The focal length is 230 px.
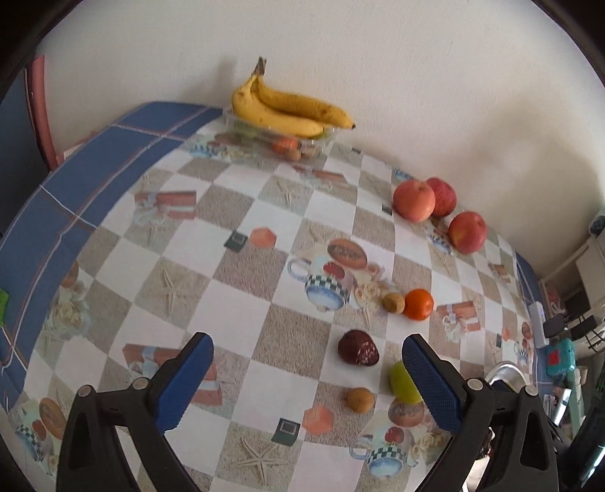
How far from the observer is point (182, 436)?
0.448 ft

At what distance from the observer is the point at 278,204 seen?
0.950 feet

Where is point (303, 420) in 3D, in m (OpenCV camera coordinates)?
(-0.003, 0.136, 0.173)

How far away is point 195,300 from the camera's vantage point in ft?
0.667

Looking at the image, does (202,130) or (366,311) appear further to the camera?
(202,130)

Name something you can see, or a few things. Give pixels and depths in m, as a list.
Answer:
- date (357, 352): 0.194 m

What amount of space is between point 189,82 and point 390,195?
51.5 centimetres

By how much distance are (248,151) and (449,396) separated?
39.2 centimetres

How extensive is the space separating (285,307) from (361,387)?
110 millimetres

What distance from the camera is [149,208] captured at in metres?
0.235

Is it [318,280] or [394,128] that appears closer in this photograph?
[318,280]

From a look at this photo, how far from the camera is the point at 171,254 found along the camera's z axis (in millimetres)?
218

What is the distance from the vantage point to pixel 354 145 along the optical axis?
42.7 cm

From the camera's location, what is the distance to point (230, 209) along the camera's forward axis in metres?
0.266

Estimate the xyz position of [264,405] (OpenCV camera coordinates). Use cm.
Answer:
(-3.6, 12.0, 17.3)

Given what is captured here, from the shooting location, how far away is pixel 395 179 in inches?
16.36

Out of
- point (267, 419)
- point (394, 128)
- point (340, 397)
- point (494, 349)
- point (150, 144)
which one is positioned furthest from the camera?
point (394, 128)

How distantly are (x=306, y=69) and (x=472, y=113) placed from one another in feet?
1.085
